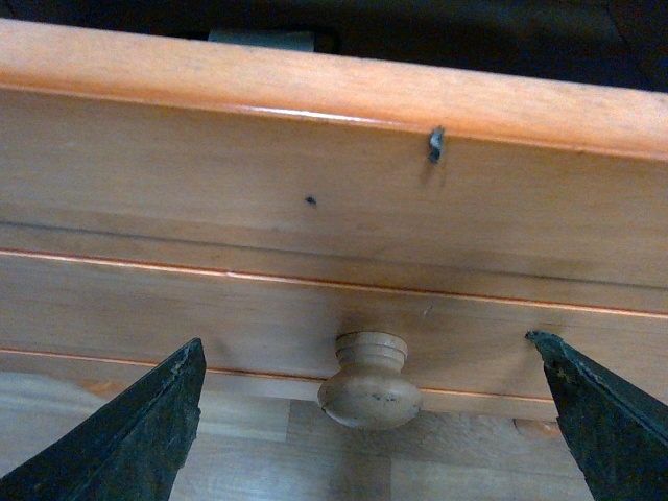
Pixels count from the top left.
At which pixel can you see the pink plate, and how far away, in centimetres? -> There isn't a pink plate in this view.
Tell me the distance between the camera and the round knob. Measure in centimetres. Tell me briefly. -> Looks like 9.1 cm.
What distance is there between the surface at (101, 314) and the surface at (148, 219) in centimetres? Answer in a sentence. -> The distance is about 4.7 cm.
